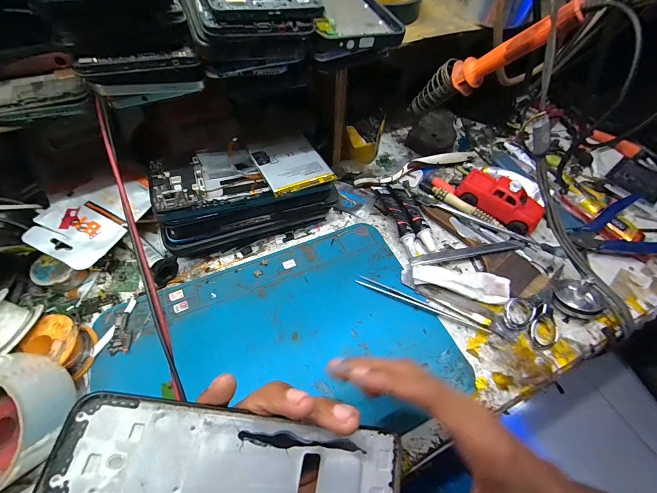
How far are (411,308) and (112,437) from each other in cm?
23.8

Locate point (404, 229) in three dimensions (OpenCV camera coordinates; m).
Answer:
(0.084, -0.019, 0.326)

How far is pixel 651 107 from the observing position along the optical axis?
460 mm

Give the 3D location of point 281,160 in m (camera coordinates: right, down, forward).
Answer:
(-0.046, -0.083, 0.288)

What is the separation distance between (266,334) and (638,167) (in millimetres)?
544

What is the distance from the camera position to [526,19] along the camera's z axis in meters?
0.33

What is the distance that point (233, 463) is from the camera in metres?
0.13

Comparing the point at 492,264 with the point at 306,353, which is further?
the point at 492,264

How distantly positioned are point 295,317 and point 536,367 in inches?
8.57

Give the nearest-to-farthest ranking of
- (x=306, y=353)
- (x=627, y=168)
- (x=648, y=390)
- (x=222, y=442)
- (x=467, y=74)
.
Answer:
(x=222, y=442) < (x=306, y=353) < (x=467, y=74) < (x=627, y=168) < (x=648, y=390)

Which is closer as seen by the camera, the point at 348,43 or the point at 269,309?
the point at 348,43

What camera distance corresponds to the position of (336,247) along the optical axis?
0.33 meters

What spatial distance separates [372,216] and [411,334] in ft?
0.47

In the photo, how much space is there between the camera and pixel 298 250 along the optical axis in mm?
325

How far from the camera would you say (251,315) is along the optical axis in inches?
11.04

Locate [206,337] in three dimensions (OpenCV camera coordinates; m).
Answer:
(-0.109, 0.081, 0.264)

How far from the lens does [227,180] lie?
0.28 meters

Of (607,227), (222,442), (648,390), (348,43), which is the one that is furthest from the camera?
(648,390)

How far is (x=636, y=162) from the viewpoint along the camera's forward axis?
422 mm

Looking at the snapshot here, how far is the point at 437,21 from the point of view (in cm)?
33.2

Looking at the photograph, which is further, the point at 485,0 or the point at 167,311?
the point at 485,0

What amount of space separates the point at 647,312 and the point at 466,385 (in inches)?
8.51

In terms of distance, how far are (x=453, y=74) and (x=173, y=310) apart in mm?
375
